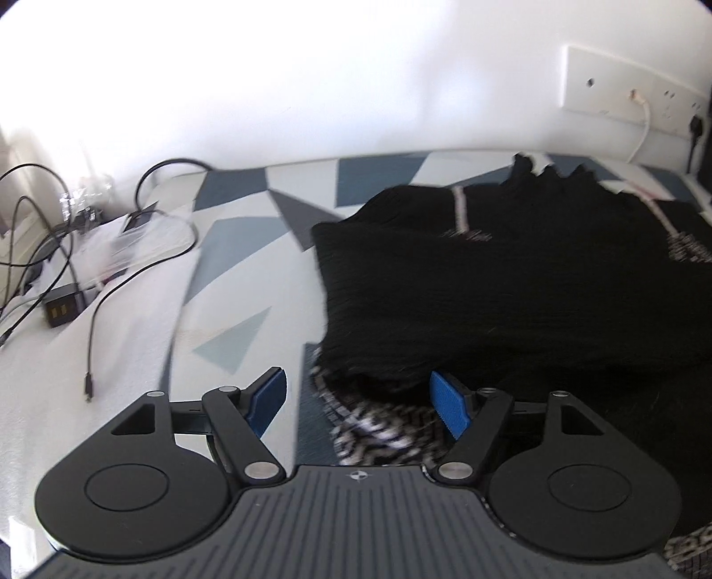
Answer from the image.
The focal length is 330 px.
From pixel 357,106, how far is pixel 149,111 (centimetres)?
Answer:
28cm
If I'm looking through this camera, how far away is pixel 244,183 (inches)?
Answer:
15in
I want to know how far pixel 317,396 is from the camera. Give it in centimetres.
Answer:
18cm
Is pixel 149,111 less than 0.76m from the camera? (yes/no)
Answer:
yes
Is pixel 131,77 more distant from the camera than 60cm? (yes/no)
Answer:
no
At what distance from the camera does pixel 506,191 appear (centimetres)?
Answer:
27cm
